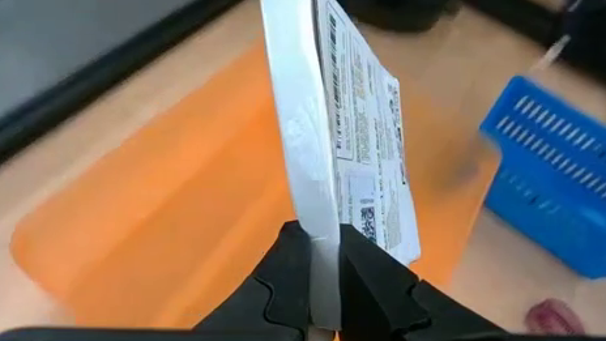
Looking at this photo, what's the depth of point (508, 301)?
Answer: The distance between the lens and point (508, 301) is 31.8 cm.
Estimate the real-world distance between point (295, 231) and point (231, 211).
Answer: In the real scene, point (295, 231) and point (231, 211) are separated by 20.3 cm, point to point.
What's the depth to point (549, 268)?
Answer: The camera sees point (549, 268) at a depth of 34.5 cm.
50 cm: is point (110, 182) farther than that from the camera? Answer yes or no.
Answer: no
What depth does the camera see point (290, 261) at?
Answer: The range from the camera to point (290, 261) is 8.0 cm.
